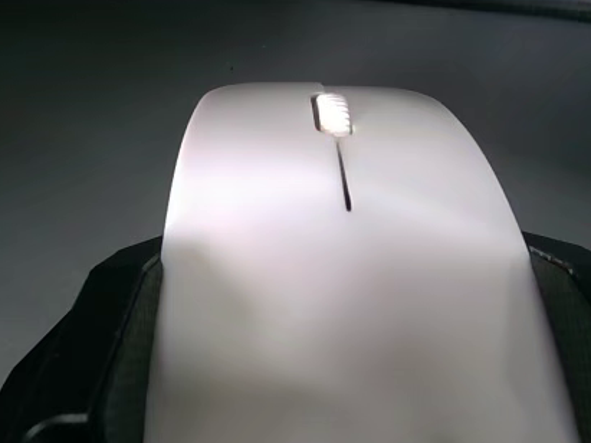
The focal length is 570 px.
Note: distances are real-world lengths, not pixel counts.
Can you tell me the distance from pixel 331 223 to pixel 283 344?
0.02 m

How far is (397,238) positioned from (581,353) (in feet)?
0.10

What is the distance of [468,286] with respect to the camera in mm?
83

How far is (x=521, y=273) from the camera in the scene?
0.09m

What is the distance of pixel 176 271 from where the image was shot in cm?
8.3

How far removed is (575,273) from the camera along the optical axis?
7.8cm

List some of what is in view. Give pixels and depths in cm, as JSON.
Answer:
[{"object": "small smooth white oval mouse", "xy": [338, 286], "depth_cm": 8.2}]

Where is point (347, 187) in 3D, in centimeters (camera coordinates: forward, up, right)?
(9.2, 0.6, 0.8)

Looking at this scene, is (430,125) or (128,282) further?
(430,125)

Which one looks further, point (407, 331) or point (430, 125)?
point (430, 125)

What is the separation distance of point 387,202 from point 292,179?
0.02m

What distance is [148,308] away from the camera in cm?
7.8

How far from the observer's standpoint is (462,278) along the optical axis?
0.08m

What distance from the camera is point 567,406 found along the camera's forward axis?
0.246 ft

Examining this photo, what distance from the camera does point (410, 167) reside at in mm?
97

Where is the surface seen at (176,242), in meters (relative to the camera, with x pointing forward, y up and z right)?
(0.087, -0.003, -0.018)

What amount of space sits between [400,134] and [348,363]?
47mm

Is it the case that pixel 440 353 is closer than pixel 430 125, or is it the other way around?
pixel 440 353
